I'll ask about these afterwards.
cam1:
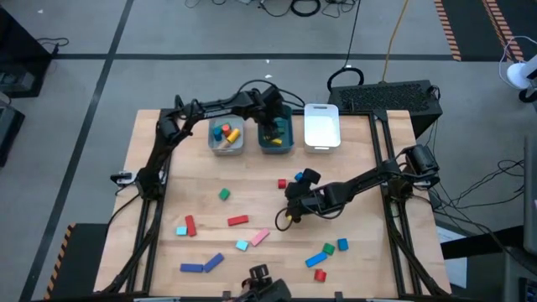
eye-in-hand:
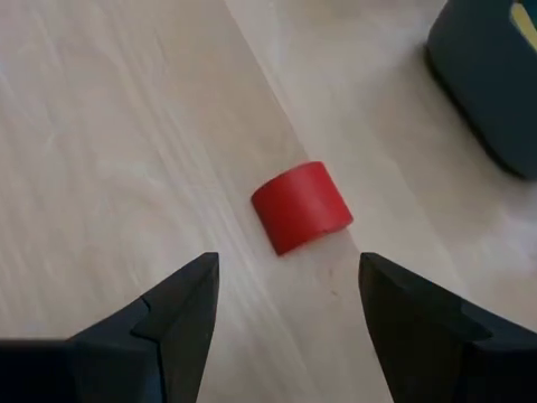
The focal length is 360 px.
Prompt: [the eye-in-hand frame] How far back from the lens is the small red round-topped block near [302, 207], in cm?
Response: Its depth is about 14.6 centimeters.

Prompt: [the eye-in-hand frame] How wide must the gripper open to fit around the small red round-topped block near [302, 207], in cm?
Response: Somewhere near 3.5 centimeters.

